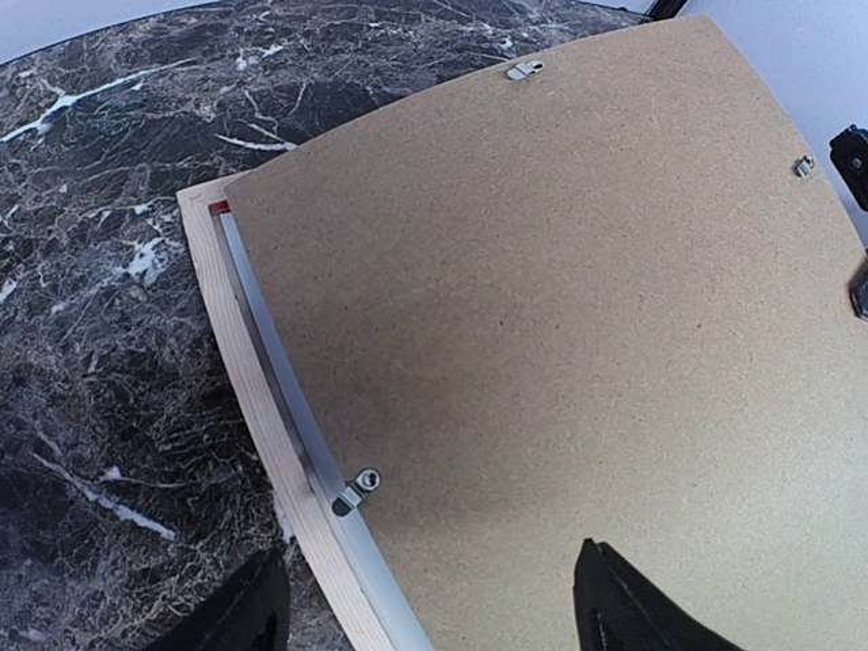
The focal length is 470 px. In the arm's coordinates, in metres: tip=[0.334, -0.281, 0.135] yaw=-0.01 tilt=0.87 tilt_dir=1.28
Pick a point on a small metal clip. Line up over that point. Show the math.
Small metal clip: at (369, 480)
Going straight down, the gripper lands at: (359, 545)
Offset right in the image: about 0.000 m
Offset up in the image: about 0.027 m
Image right, in the arm's axes = (cos(yaw), sin(yaw)) = (cos(-0.01), sin(-0.01)) = (1.000, -0.010)
Image up, in the arm's axes = (-sin(yaw), cos(yaw)) = (0.010, 1.000)
Move = offset right * image right + offset up * image up = 0.000 * (1.000, -0.010) + 0.027 * (0.010, 1.000) = (0.000, 0.027) m
Target = tip + move = (0.334, -0.281) + (0.000, 0.027) = (0.334, -0.254) m
Distance to move = sqrt(0.000^2 + 0.027^2) = 0.027 m
Lined up to begin with (within 0.02 m)? 0.027 >= 0.02, so no
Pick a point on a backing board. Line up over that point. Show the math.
Backing board: at (556, 288)
Going straight down, the gripper lands at: (359, 545)
Offset right in the image: about 0.066 m
Offset up in the image: about 0.099 m
Image right, in the arm's axes = (cos(yaw), sin(yaw)) = (cos(-0.01), sin(-0.01)) = (1.000, -0.010)
Image up, in the arm's axes = (-sin(yaw), cos(yaw)) = (0.010, 1.000)
Move = offset right * image right + offset up * image up = 0.066 * (1.000, -0.010) + 0.099 * (0.010, 1.000) = (0.067, 0.098) m
Target = tip + move = (0.334, -0.281) + (0.067, 0.098) = (0.401, -0.183) m
Distance to move = sqrt(0.067^2 + 0.098^2) = 0.119 m
Lined up to begin with (within 0.02 m)? 0.119 >= 0.02, so no
